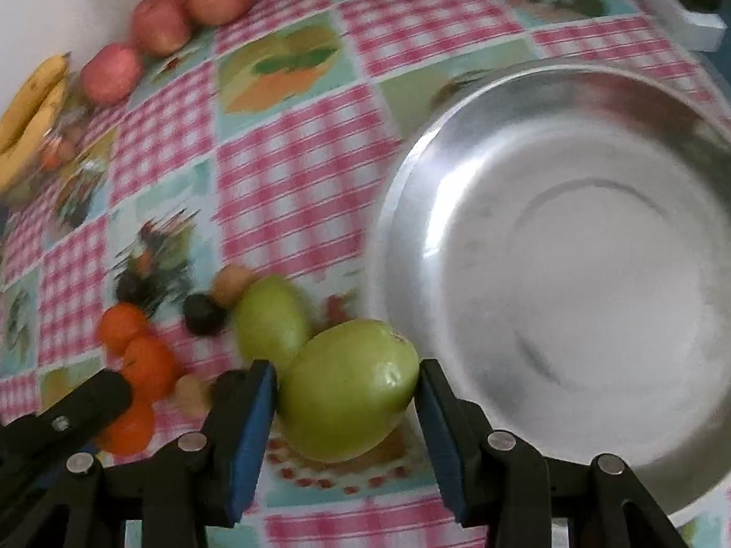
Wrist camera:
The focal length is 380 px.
Question: To end up at the green fruit at (348, 387), should the steel bowl at (573, 238) be nudged left or right?
Answer: left

Question: The steel bowl at (573, 238) is staying where it is; to get the green fruit at (348, 387) there, must it go farther from the camera or closer to it?
Answer: farther

Question: which way does the steel bowl at (573, 238) move in the image to get to the green fruit at (348, 387), up or down?
Answer: down

Question: Is the green fruit at (348, 387) thinner than 50 millimetres across? Answer yes or no.
Answer: yes

